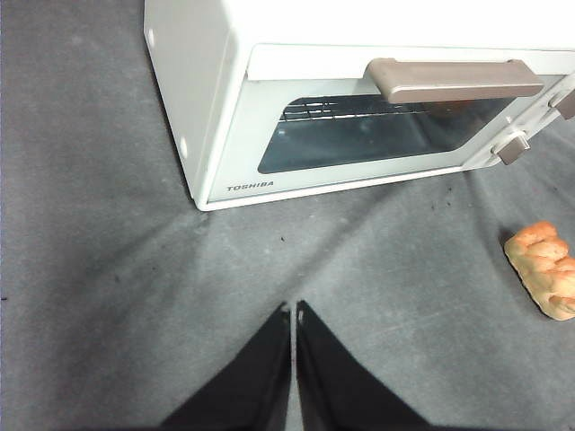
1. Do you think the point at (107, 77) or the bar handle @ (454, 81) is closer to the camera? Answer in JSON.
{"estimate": "bar handle @ (454, 81)"}
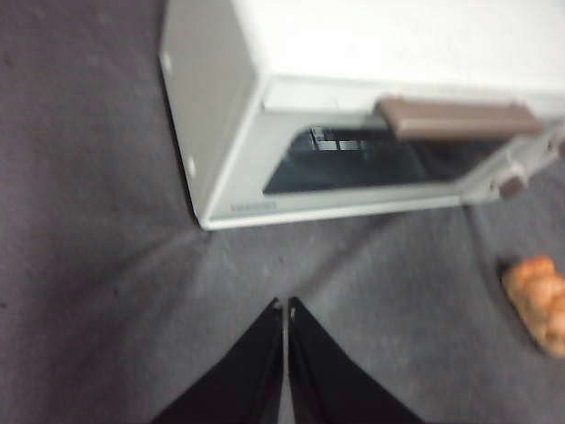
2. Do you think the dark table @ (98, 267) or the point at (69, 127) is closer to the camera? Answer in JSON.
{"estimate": "dark table @ (98, 267)"}
